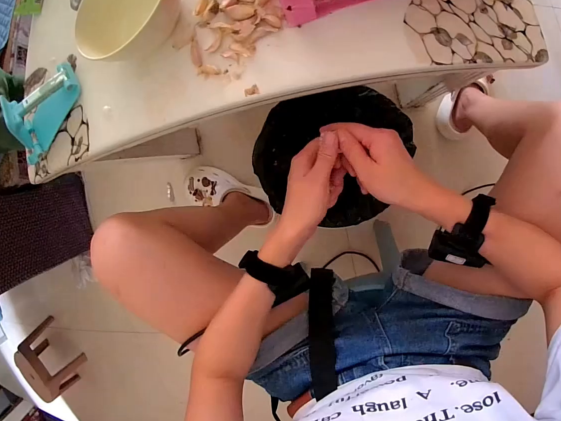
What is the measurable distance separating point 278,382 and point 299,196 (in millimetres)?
253

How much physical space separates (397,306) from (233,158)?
0.578 meters

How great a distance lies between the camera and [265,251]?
1.075 feet

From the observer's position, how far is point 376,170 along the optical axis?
28.7 centimetres

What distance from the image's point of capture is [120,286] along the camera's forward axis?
31.9 centimetres

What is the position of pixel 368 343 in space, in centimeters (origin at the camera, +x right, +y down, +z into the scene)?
(10.0, 16.0, 33.3)

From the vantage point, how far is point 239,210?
0.636m

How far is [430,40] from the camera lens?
22.8cm

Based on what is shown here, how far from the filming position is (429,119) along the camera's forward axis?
659mm

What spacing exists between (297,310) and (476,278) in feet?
0.779

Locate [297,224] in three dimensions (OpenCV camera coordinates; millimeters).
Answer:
(17, 14, 317)

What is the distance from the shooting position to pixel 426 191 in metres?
0.273

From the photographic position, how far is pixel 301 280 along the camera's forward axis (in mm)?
374

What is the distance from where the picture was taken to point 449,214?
27.2 centimetres

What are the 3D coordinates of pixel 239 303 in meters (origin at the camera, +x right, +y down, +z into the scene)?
(-0.046, 0.099, 0.319)

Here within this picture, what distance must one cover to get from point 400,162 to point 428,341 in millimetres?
217
